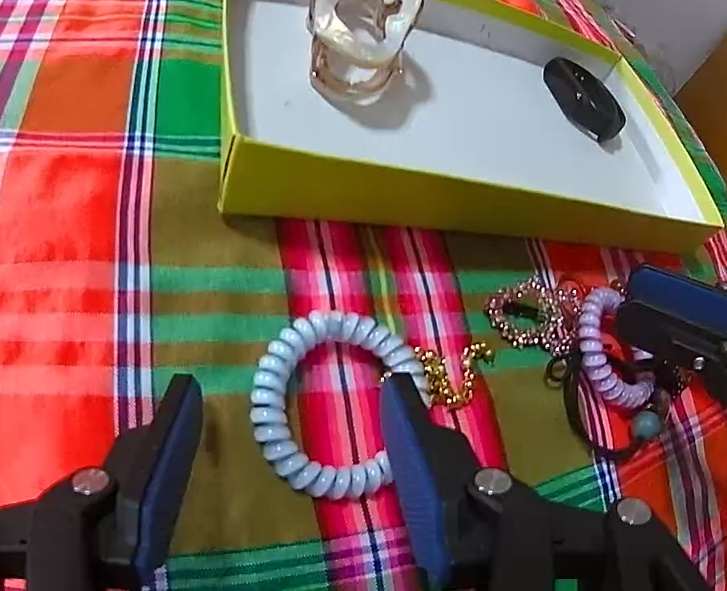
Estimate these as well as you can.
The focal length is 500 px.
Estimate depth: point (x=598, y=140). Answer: 275 mm or so.
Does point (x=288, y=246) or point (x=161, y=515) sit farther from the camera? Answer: Farther: point (x=288, y=246)
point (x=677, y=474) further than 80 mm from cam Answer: Yes.
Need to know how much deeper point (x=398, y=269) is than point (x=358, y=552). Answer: The gap is 49 mm.
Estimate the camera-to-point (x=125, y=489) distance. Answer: 75 mm from the camera.
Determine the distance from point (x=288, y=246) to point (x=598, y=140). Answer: Estimated: 222 mm.
